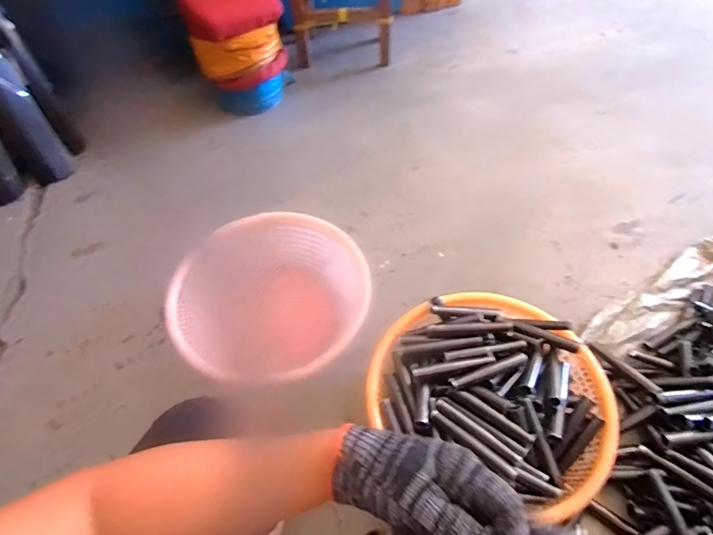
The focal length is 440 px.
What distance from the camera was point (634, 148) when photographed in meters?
1.30

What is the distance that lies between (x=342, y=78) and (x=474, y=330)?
1.10m

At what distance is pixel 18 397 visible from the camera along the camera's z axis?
899mm

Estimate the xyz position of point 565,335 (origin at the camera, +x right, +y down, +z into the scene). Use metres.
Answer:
(0.383, 0.125, 0.814)

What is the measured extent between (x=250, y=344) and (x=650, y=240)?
0.97 meters

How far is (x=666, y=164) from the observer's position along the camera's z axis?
1.25 m

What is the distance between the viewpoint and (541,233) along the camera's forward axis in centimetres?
110.3

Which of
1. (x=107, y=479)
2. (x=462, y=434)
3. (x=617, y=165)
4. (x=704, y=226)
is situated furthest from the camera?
(x=617, y=165)

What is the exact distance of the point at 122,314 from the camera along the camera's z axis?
101.9 cm

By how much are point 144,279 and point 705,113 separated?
5.565 ft

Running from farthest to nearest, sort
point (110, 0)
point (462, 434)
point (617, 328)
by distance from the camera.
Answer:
point (110, 0)
point (617, 328)
point (462, 434)

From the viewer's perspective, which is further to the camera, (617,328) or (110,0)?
(110,0)

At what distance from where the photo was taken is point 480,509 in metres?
0.29

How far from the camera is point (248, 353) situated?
35.58 inches

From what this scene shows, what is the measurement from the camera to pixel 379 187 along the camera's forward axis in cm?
121.2

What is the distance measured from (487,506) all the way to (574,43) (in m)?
1.81

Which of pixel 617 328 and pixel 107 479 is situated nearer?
pixel 107 479

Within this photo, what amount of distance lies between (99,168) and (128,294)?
49.7 cm

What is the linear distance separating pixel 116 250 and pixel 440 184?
2.870 feet

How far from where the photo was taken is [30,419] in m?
0.86

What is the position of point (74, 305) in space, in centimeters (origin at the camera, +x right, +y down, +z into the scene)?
(-66.5, 8.9, 104.7)

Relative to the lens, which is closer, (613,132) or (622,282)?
(622,282)

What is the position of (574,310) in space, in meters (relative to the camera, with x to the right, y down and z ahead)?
(0.478, 0.095, 0.974)
